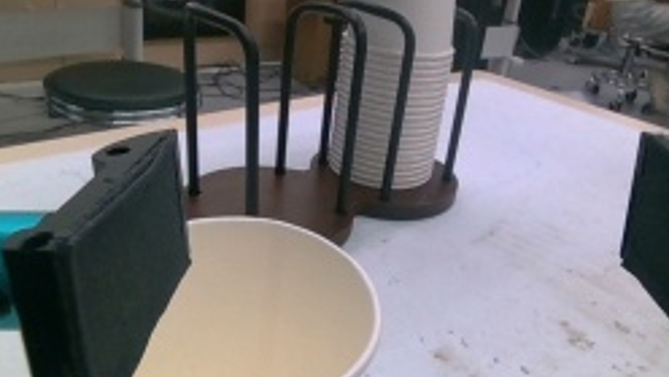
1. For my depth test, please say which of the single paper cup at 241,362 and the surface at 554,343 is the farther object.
surface at 554,343
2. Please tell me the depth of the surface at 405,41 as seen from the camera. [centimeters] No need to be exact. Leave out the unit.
34
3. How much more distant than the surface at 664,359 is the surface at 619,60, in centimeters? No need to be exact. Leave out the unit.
346
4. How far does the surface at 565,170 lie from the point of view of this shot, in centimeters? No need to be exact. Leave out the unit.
50
